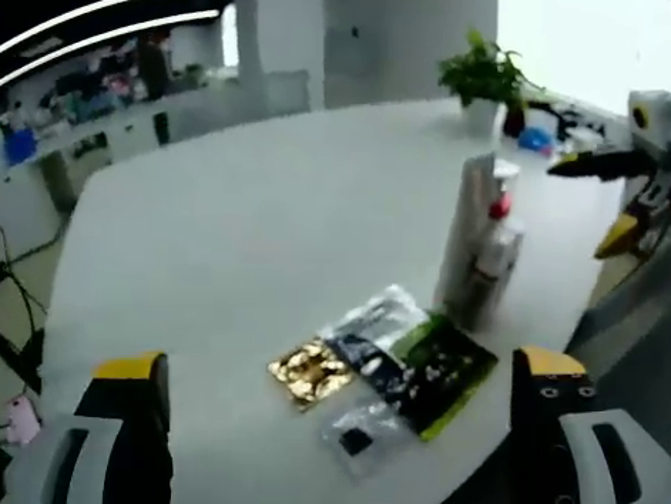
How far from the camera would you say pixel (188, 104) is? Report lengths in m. about 1.036 m
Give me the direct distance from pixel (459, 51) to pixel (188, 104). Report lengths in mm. about 2145 mm
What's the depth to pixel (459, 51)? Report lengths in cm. about 194.3 cm
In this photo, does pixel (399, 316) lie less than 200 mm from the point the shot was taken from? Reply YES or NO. NO
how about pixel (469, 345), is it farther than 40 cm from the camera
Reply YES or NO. NO
